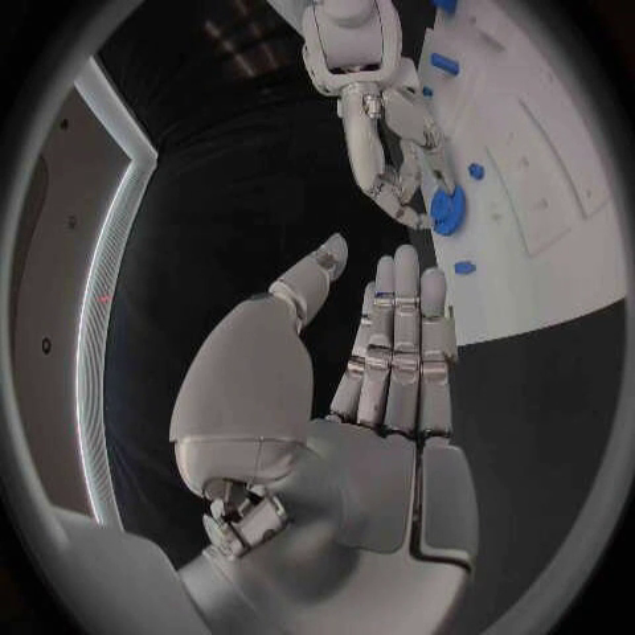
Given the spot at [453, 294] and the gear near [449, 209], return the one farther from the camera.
The spot at [453, 294] is more distant.
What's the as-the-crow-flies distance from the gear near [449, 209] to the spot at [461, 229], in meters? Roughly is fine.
They're about 0.03 meters apart.
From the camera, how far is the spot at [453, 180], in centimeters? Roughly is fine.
Approximately 19 centimeters.
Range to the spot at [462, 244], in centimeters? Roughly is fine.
Depth: 20 centimeters.
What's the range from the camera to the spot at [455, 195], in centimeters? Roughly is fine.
The spot at [455, 195] sits about 18 centimeters away.
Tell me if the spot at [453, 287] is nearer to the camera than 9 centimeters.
Nope
